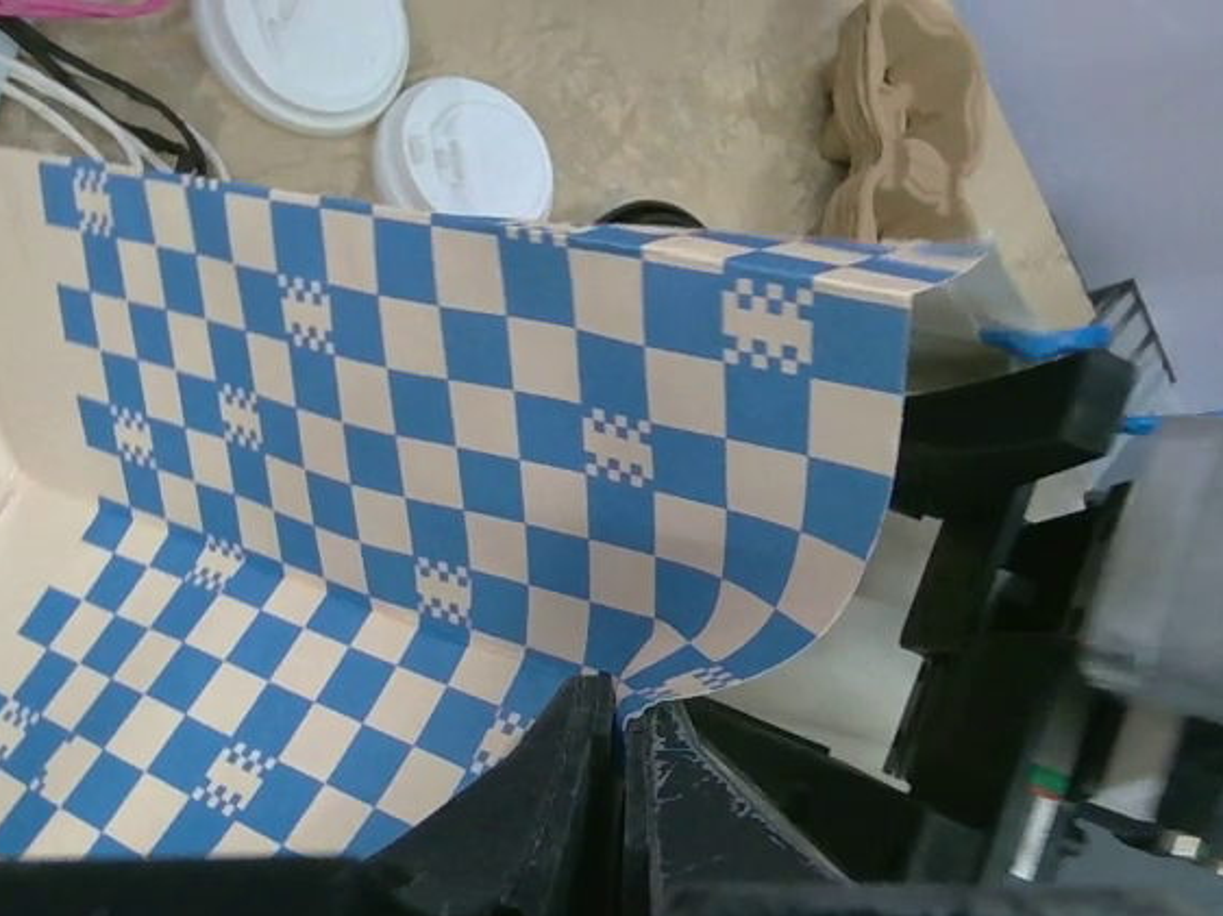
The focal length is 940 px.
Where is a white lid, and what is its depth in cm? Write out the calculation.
Location: (307, 55)
Opposite edges: (214, 67), (405, 67)
Apparent span = 405 - 214 = 191 px
Physical span ≈ 8.0 cm
Depth = focal length * physical span / apparent span = 940 * 8.0 / 191 = 39.4 cm
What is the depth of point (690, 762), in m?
0.101
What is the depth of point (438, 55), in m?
0.460
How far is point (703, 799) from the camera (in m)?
0.090
